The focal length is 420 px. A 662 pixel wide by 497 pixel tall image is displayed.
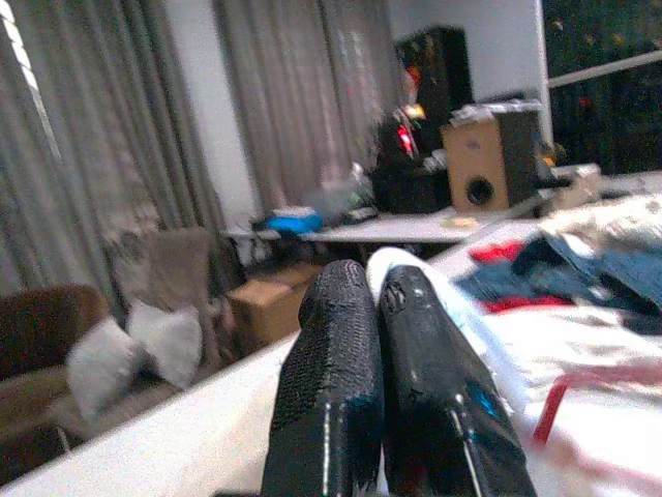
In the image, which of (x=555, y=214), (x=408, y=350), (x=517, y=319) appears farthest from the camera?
(x=555, y=214)

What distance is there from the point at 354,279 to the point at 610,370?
21.45 inches

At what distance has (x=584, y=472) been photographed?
0.394m

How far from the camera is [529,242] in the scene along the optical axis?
72.2 centimetres

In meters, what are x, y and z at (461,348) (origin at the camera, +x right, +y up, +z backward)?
(0.020, -0.015, -0.065)

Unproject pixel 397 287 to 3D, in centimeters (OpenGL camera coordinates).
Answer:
(1.2, -0.7, -8.1)

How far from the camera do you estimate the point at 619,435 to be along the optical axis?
0.428 m

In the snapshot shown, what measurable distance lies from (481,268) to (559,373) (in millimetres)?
294

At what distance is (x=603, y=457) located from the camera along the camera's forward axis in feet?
1.334

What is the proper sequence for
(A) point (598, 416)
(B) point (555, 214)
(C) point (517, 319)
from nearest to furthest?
(A) point (598, 416) < (C) point (517, 319) < (B) point (555, 214)

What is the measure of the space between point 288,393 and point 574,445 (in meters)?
0.478

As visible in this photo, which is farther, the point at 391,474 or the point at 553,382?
the point at 553,382

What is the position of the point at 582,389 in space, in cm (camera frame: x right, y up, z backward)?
(30.3, -16.9, -50.4)

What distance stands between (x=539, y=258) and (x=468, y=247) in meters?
0.402

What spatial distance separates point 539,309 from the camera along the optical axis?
613 mm

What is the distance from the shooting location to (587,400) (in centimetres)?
48.6

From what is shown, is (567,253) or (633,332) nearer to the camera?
(633,332)

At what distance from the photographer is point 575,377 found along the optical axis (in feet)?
1.676

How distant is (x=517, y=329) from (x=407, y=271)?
0.575 m

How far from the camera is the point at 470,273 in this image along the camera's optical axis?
0.791 m

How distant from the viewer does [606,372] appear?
0.498 meters

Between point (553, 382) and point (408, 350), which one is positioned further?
point (553, 382)

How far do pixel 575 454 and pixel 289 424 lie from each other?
0.471 metres
